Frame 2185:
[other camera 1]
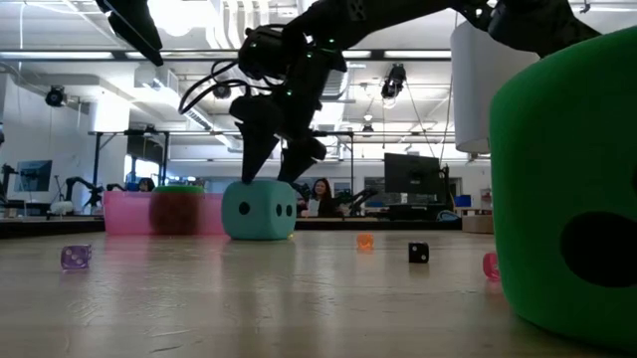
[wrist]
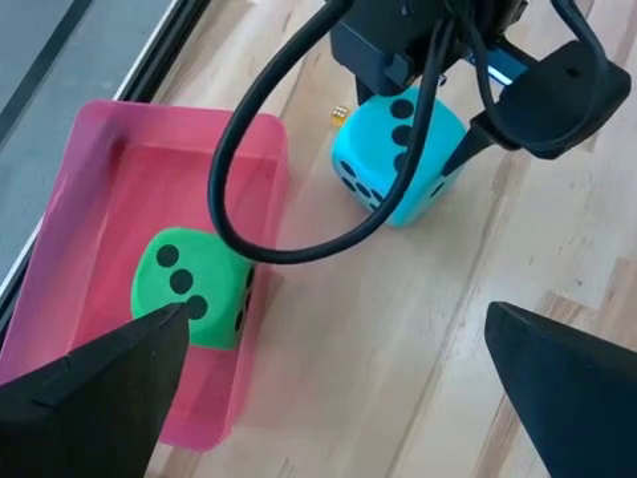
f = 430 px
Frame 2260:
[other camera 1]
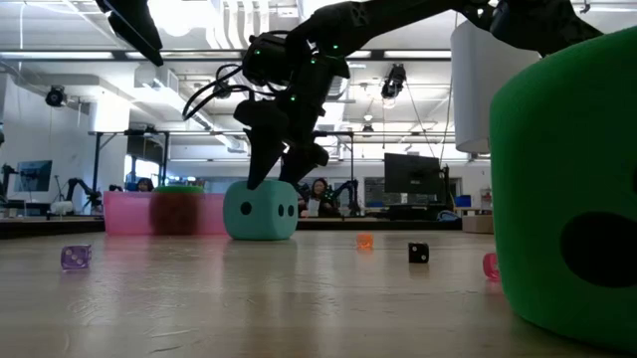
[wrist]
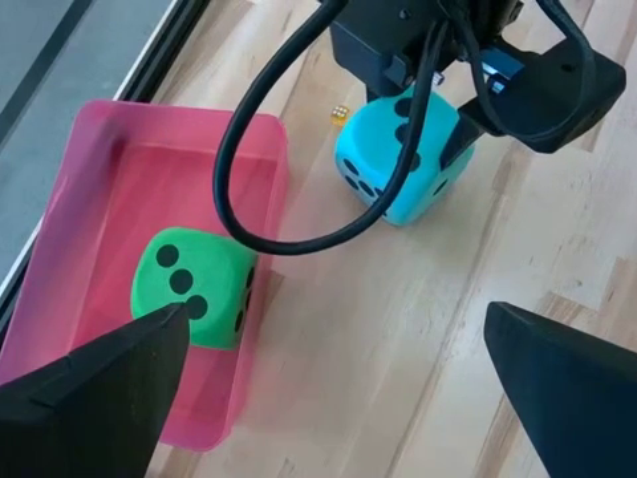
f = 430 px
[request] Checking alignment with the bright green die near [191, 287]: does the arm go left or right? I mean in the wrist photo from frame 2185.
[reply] left
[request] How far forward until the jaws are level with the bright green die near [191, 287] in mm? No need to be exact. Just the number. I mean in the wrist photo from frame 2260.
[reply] 175
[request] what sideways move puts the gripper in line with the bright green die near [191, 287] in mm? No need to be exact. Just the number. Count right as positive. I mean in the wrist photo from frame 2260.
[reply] -87
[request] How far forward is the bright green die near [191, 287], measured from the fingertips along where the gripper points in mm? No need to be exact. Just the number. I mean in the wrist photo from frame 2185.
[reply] 175
